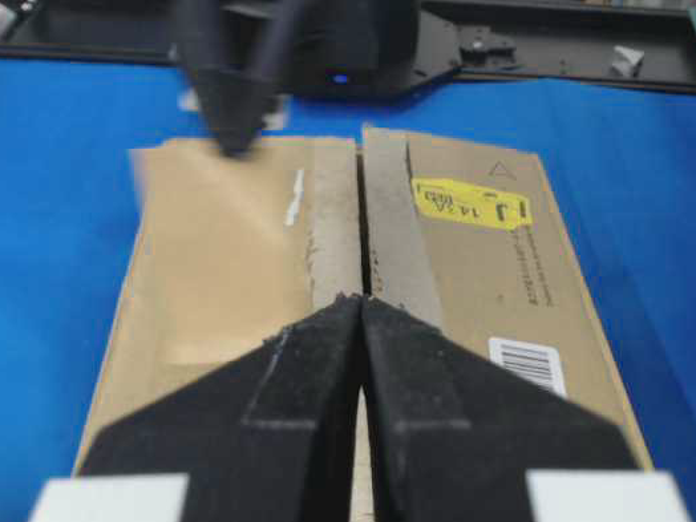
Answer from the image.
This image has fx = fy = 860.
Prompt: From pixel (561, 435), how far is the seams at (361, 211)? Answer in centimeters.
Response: Approx. 34.5 cm.

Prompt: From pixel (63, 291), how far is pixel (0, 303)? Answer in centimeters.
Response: Approx. 3.5 cm.

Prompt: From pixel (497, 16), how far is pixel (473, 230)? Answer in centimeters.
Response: Approx. 54.2 cm.

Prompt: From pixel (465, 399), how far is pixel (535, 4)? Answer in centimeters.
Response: Approx. 85.4 cm.

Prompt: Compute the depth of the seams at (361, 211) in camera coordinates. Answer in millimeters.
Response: Approx. 436 mm.

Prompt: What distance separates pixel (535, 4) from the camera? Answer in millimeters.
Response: Approx. 892 mm.

